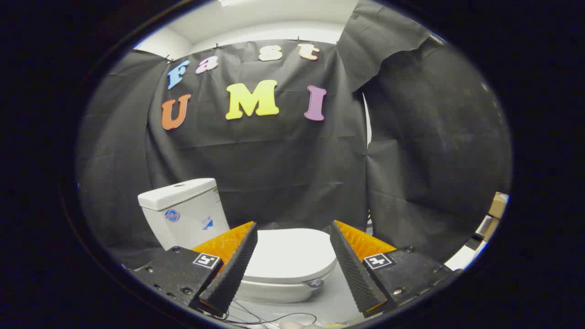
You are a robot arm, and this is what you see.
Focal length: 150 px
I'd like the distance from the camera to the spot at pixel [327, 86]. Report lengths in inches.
41.9 in

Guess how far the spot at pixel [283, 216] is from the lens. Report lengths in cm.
116.5 cm

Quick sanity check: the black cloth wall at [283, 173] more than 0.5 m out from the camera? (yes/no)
yes

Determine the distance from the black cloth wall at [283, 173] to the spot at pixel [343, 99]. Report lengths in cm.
85.3 cm

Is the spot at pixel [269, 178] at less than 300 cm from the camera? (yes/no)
yes

